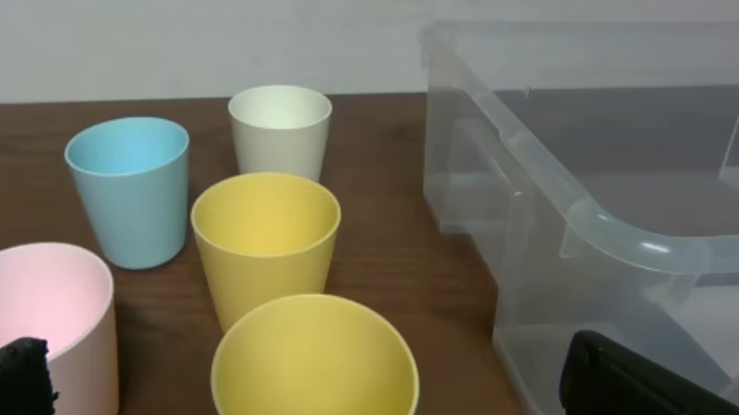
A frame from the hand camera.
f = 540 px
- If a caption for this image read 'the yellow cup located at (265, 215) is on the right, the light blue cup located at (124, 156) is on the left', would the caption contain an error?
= no
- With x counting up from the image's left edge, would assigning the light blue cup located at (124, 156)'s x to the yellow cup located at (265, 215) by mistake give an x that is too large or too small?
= too small
